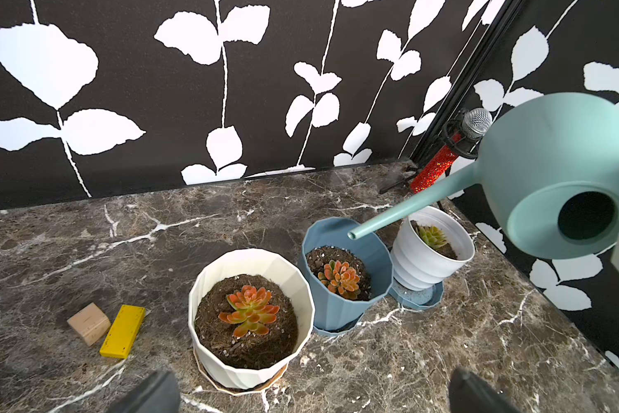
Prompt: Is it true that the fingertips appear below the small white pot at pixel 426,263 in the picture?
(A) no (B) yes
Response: B

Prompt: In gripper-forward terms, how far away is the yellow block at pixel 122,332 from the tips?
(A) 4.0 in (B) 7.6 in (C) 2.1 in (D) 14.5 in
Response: B

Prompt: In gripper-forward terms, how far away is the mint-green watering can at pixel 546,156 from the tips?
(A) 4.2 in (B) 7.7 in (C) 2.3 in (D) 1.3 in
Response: B

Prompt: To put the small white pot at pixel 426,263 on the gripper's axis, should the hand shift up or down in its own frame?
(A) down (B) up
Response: A

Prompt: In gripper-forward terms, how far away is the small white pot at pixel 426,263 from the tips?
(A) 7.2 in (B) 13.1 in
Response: B

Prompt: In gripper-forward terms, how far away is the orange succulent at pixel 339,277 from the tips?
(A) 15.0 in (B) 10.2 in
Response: B

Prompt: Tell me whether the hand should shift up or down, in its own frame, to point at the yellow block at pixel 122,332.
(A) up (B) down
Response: B

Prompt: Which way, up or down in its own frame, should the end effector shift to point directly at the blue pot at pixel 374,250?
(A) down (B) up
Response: A

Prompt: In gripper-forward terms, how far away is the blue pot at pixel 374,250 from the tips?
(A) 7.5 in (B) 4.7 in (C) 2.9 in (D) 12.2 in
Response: D

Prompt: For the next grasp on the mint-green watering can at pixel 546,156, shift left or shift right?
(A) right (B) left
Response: A

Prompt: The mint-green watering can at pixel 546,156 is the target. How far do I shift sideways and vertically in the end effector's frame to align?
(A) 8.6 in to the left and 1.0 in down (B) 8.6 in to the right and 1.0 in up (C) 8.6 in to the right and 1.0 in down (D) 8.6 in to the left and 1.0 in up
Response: B

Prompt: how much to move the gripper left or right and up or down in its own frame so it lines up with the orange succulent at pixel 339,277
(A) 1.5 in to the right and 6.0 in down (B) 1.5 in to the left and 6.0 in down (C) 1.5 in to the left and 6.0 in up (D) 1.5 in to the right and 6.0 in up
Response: A

